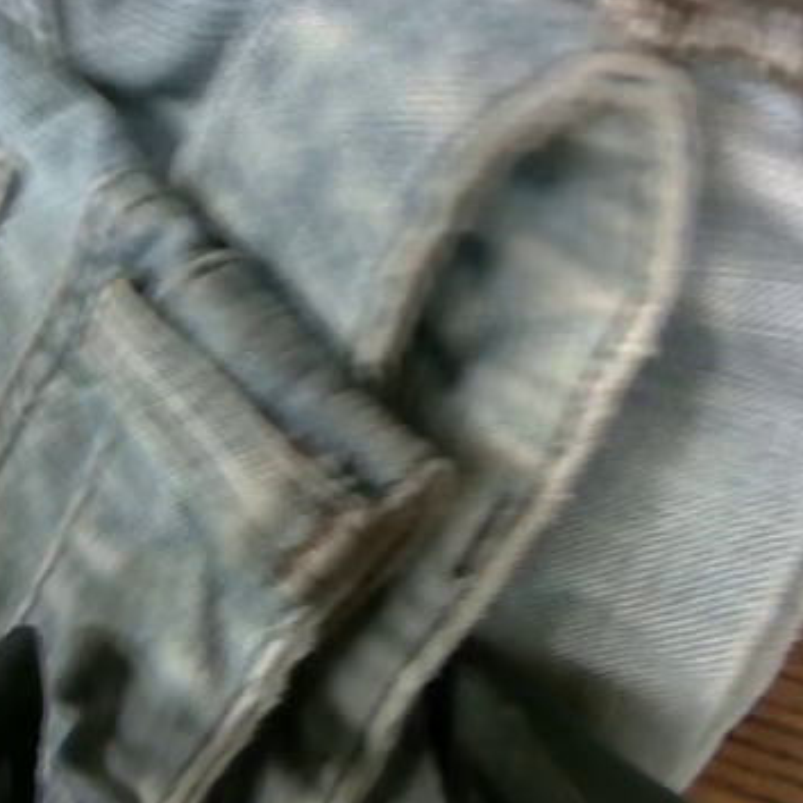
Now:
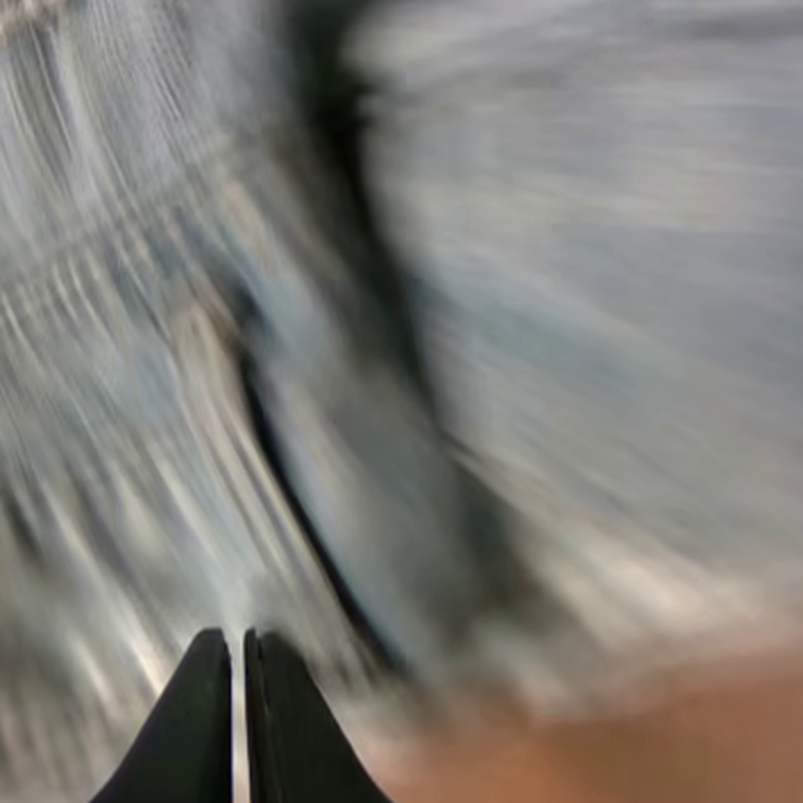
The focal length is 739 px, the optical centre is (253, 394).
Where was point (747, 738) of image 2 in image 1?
out of view
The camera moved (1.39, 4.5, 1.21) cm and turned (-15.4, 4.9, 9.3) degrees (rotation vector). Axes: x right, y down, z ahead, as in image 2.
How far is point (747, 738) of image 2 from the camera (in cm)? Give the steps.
Match in image 1: out of view, so can't triangulate
Estimated depth: about 9.2 cm
